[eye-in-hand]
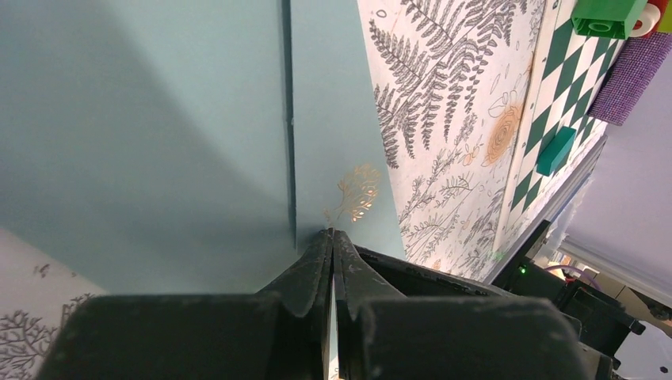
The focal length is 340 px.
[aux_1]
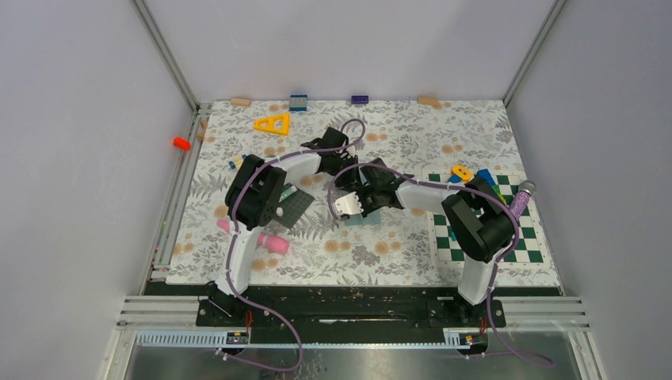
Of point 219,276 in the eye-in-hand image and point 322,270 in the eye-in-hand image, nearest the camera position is point 322,270 in the eye-in-hand image.
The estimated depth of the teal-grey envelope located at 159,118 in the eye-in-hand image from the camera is 8.6 cm.
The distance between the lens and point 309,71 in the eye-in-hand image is 11.0 cm.
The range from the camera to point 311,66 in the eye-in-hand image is 10.9 cm.
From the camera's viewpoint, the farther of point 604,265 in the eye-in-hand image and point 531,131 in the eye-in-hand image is point 604,265 in the eye-in-hand image.
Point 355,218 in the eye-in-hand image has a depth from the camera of 16.4 cm.
